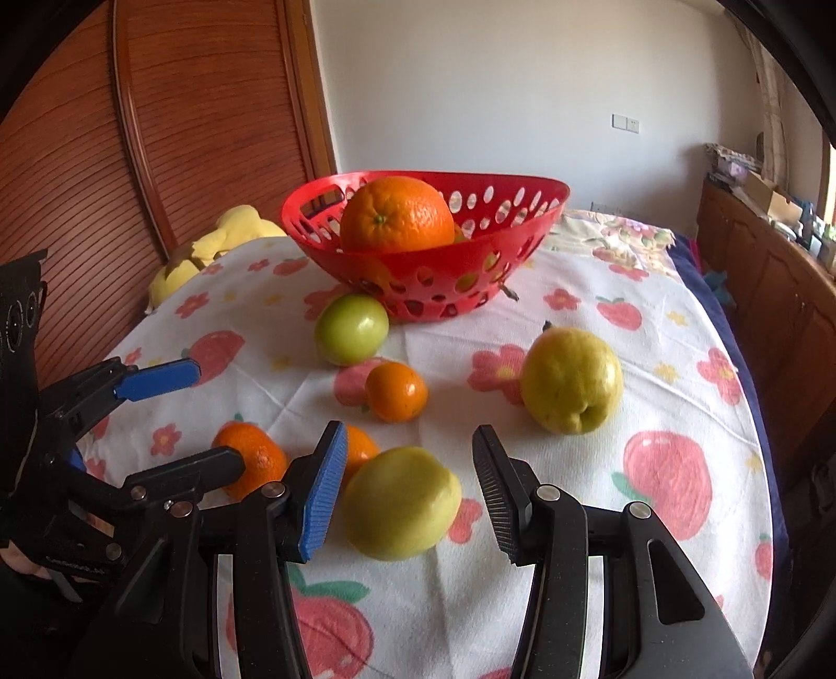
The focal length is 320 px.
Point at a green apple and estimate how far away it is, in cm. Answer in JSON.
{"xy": [351, 329], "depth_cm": 20.6}
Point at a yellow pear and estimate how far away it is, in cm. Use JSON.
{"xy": [571, 380], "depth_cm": 13.9}
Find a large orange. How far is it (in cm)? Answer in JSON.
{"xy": [397, 214], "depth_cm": 16.9}
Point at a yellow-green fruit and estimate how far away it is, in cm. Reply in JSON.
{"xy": [401, 503], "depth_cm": 11.2}
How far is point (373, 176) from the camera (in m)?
0.331
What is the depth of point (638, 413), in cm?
17.0
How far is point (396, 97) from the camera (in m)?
1.600
